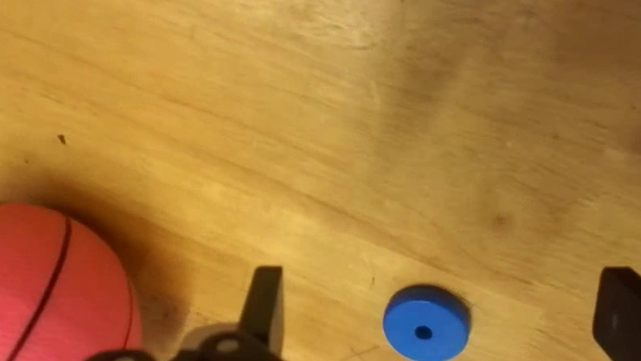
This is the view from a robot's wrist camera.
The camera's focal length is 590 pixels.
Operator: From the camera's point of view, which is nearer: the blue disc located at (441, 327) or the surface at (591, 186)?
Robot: the surface at (591, 186)
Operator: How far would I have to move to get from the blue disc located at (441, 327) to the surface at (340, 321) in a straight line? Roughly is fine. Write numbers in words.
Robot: two inches
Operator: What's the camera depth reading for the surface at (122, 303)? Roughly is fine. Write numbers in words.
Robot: ten inches
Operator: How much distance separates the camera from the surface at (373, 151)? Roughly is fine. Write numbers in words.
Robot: nine inches
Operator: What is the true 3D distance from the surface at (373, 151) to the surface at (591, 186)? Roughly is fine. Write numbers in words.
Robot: three inches
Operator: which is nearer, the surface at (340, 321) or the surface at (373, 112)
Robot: the surface at (373, 112)
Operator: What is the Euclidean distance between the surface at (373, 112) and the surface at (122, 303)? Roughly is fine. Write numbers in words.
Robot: five inches
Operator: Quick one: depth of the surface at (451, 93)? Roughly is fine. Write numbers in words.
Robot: nine inches
